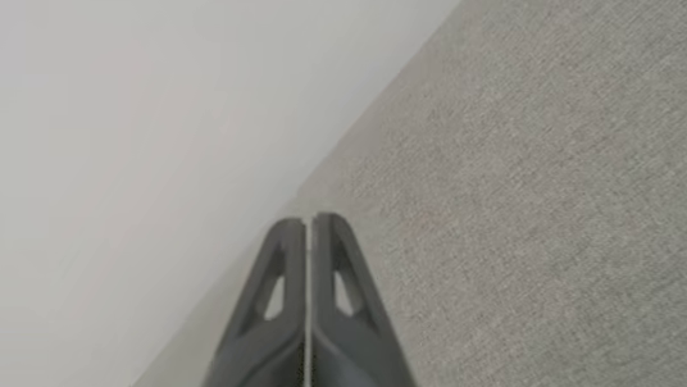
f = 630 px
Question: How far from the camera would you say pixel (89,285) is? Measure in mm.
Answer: I'd say 713 millimeters.

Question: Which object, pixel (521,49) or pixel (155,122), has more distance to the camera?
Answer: Pixel (155,122).

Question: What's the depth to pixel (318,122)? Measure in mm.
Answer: Pixel (318,122) sits about 622 millimeters away.

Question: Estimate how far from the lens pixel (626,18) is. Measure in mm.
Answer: Close to 257 millimeters.

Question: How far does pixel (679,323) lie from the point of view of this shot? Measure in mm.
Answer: Pixel (679,323) sits about 192 millimeters away.

